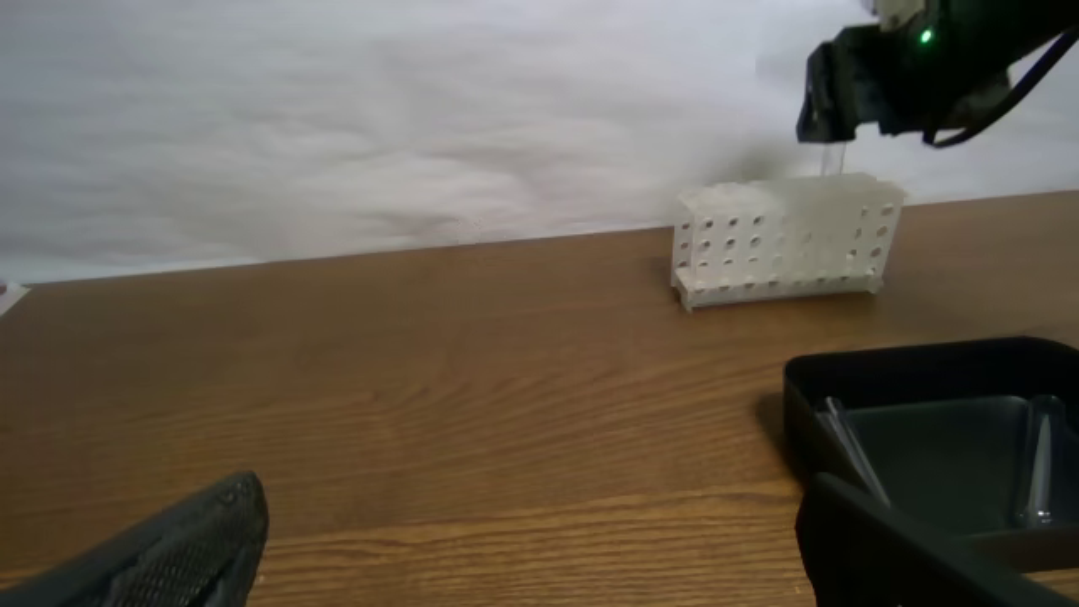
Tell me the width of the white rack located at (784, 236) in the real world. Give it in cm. Roughly 10.2 centimeters.
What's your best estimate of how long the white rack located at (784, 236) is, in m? Roughly 0.187 meters.
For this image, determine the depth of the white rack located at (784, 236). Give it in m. Roughly 0.457 meters.
